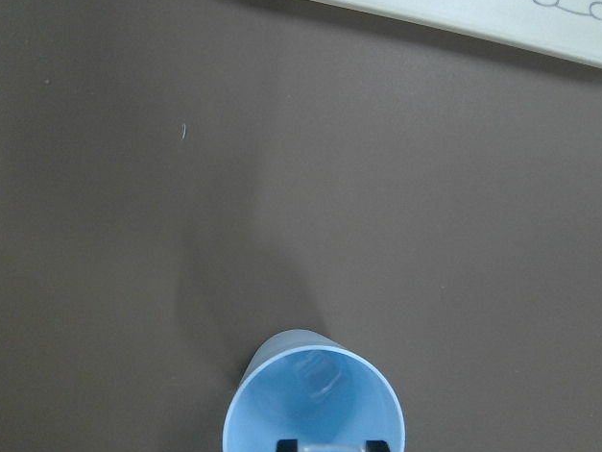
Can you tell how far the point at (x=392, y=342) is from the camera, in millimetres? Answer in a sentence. In this image, the depth of the point at (x=392, y=342) is roughly 270 millimetres.
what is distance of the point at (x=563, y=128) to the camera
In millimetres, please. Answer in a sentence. Seen from the camera, the point at (x=563, y=128) lies at a depth of 285 millimetres.
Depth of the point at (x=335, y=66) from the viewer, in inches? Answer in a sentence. The point at (x=335, y=66) appears at a camera distance of 10.6 inches.
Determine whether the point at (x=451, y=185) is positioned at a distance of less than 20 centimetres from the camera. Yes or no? No
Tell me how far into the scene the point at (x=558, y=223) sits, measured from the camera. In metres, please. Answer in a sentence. From the lens, the point at (x=558, y=223) is about 0.283 metres away.
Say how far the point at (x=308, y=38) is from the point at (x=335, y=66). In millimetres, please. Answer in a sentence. As the crow flies, the point at (x=308, y=38) to the point at (x=335, y=66) is 23 millimetres.
